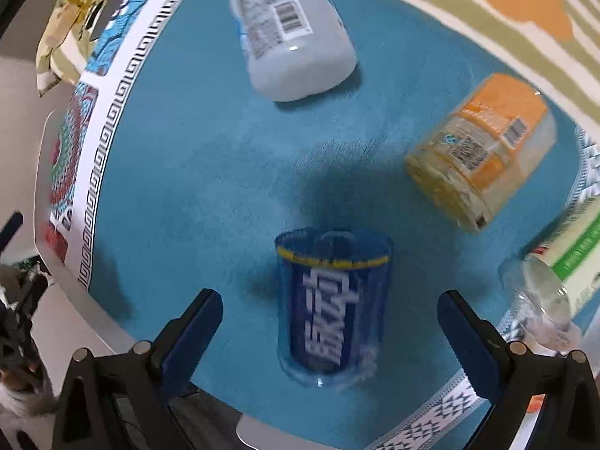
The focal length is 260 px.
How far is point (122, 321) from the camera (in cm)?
21.0
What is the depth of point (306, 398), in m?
0.20
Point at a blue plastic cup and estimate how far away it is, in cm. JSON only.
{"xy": [335, 273], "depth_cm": 10.7}
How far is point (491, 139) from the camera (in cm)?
9.6
